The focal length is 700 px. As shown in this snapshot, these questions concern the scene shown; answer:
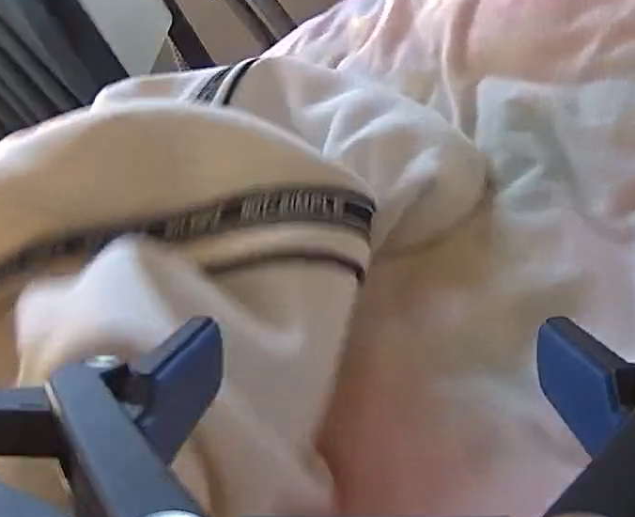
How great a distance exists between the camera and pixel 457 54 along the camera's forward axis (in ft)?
1.09

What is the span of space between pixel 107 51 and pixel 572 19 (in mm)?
709

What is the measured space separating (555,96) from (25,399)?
252 mm

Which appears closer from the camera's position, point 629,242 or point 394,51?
point 629,242

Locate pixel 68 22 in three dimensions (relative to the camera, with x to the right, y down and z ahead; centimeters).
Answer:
(-32.4, -29.1, 82.2)

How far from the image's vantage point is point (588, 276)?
23.1cm

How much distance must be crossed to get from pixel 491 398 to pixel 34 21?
1.58 meters

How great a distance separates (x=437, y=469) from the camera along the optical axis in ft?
0.74

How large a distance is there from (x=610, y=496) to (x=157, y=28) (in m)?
1.09

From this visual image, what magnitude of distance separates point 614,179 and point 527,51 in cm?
9.0

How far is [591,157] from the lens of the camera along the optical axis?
0.26 metres

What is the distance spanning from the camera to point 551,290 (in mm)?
238

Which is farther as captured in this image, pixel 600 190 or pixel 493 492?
pixel 600 190

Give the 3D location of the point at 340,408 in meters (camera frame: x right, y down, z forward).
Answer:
(0.008, 0.057, 0.263)

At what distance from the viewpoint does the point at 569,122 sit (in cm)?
26.9

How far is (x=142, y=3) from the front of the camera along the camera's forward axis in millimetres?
1023

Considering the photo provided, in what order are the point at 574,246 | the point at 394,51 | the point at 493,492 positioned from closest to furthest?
the point at 493,492 → the point at 574,246 → the point at 394,51

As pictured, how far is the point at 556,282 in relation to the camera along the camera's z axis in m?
0.24

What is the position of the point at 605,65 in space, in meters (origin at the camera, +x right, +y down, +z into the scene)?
(0.120, -0.079, 0.269)

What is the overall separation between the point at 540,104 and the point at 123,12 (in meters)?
0.81

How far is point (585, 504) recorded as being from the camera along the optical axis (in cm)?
6.3

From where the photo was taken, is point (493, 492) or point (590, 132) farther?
point (590, 132)

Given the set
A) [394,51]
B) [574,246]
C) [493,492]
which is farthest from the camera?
[394,51]
